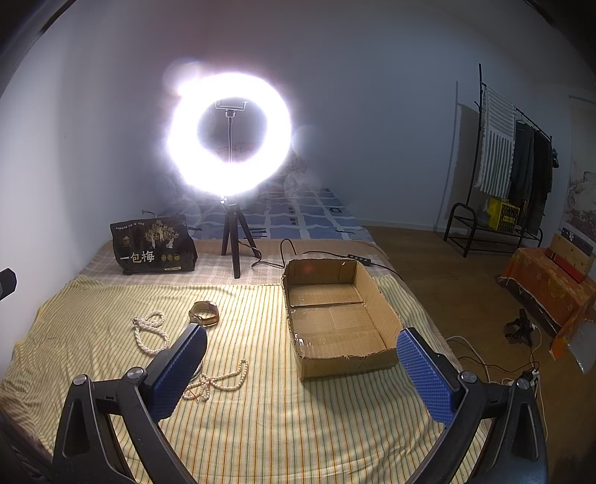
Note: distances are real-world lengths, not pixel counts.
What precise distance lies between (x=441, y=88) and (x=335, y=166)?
1334mm

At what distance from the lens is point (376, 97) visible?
1.429 metres

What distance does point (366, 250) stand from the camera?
0.727m

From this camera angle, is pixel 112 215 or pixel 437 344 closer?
pixel 437 344

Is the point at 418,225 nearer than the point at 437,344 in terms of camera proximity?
No

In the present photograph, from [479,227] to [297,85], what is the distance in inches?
72.27

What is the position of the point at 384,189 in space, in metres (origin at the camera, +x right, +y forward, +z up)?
(0.730, 1.811, 0.597)

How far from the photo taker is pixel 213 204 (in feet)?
3.857

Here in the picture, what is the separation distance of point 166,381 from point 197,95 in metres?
0.535

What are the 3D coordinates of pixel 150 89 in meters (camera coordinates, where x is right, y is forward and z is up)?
(-0.730, 0.707, 0.832)

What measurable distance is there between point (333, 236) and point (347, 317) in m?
0.457

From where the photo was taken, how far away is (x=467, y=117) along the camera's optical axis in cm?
144.6

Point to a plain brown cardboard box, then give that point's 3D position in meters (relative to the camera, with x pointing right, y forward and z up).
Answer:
[376, 294], at (0.149, 0.425, -0.069)

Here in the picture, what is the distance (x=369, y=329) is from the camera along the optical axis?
0.403m

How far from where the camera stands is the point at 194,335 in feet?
0.305

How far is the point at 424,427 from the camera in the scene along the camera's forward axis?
0.221m

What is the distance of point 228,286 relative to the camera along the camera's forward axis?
1.646 ft

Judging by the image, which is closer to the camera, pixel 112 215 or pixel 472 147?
pixel 112 215
